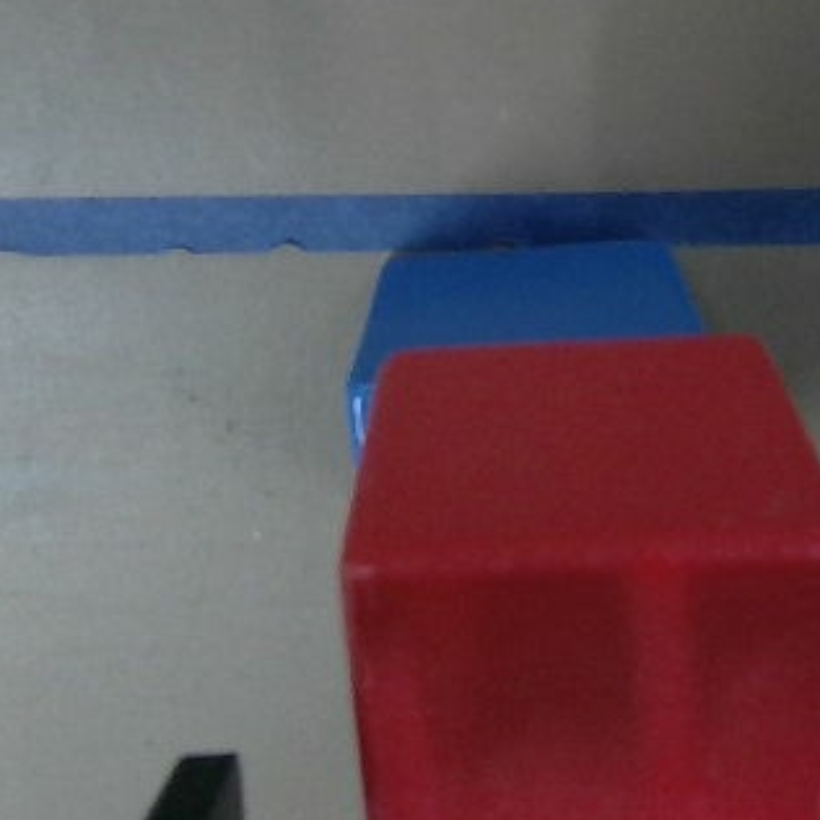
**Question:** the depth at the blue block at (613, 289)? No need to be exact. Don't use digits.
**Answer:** Seven inches

